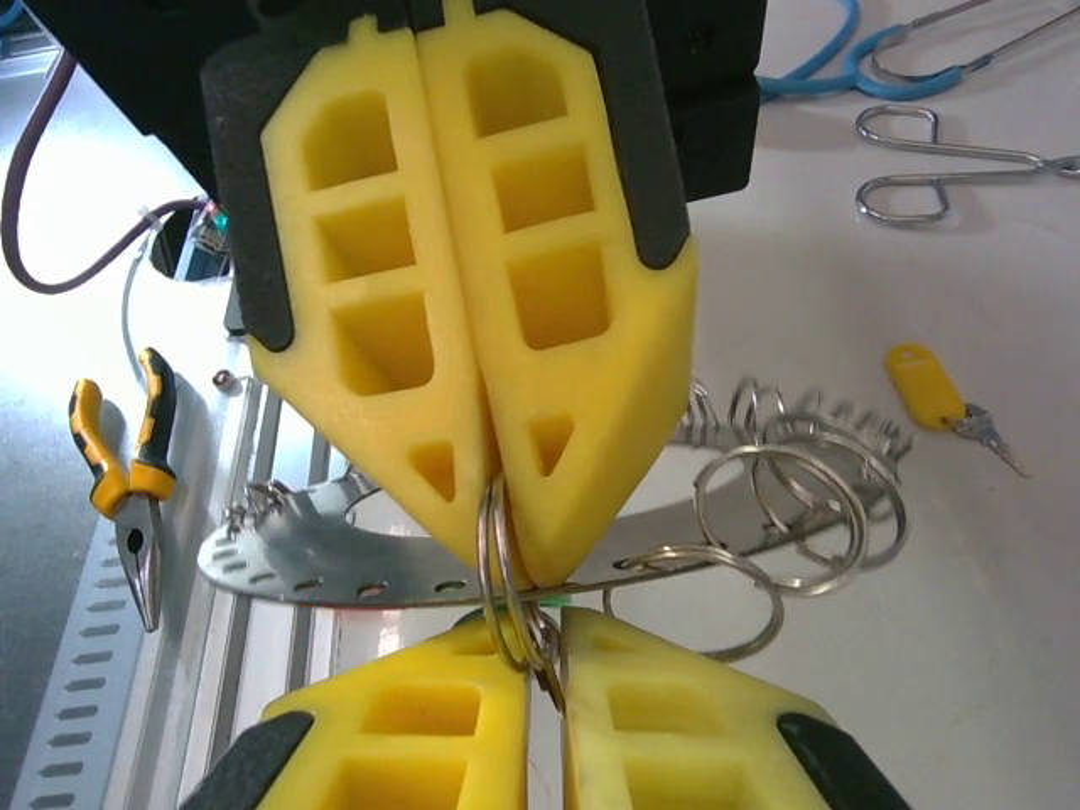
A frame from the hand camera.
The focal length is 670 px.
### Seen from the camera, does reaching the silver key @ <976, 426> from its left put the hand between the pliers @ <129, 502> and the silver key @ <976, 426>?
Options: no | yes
yes

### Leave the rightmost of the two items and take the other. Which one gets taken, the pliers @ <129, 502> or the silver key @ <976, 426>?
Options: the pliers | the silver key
the pliers

